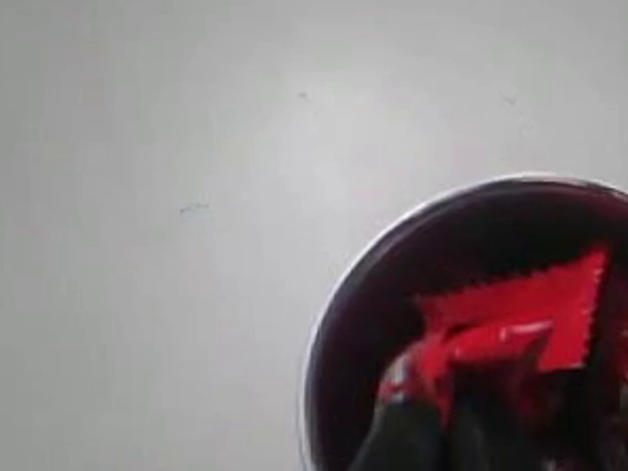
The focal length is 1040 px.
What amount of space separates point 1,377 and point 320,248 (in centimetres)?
8.6

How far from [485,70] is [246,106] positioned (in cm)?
6.7

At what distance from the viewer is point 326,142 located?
27.6 centimetres

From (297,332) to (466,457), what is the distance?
0.503ft

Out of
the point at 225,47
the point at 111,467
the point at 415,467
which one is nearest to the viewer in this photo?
the point at 415,467

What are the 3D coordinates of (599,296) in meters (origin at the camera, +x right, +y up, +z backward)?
(0.042, -0.009, -0.152)

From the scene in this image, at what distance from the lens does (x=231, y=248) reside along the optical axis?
270 millimetres

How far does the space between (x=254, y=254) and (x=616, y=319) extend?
0.129 metres

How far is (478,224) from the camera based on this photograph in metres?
0.167

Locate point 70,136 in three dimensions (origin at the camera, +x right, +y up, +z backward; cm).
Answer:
(-6.8, 2.8, -30.8)

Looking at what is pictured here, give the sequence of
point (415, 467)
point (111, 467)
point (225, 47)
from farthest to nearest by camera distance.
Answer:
point (225, 47), point (111, 467), point (415, 467)

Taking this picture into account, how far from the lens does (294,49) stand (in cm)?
29.6

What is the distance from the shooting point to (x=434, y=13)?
0.286m

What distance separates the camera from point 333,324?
160mm

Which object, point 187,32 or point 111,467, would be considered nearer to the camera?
point 111,467

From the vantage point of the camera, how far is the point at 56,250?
28.9 cm

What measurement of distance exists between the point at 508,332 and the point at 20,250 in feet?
0.582

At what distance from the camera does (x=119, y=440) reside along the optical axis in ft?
0.834

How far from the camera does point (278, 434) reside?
0.790ft

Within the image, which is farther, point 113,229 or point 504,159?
point 113,229

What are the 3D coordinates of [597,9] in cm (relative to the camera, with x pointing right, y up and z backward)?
(7.5, 6.0, -26.8)

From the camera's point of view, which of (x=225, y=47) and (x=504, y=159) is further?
(x=225, y=47)

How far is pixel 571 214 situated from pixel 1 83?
0.216 metres
